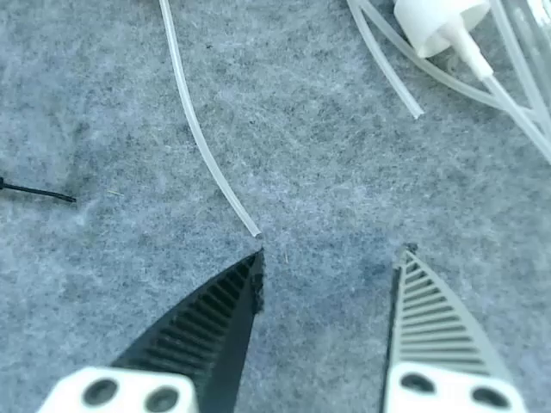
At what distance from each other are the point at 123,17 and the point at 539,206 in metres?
0.158

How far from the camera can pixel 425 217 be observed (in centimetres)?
12.7

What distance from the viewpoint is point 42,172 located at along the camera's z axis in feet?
0.484

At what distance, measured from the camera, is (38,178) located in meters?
0.148

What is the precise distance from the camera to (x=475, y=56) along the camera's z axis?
0.380 feet

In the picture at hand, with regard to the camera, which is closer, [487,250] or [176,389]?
[176,389]

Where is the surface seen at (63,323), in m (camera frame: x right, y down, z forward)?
(-0.078, 0.044, 0.144)

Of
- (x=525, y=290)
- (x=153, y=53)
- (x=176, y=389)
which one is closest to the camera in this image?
(x=176, y=389)

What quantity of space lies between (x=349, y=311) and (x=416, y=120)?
6.7cm

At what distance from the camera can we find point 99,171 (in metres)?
0.144

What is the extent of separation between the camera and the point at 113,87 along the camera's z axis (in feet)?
0.474

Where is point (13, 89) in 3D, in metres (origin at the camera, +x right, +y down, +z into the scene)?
(-0.102, -0.045, 0.151)

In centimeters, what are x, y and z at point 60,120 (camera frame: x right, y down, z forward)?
(-8.1, -3.2, 14.7)

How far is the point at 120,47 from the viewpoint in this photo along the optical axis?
145mm

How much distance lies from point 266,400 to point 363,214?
0.071 metres

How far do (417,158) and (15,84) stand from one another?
153mm

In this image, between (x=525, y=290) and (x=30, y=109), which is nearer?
(x=525, y=290)

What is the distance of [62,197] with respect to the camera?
0.472 ft

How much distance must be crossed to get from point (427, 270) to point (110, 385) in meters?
0.086

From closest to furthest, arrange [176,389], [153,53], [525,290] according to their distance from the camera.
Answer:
[176,389]
[525,290]
[153,53]

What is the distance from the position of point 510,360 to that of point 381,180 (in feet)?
0.228

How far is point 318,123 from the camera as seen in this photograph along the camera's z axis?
133 mm

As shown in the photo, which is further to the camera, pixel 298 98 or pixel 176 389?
pixel 298 98
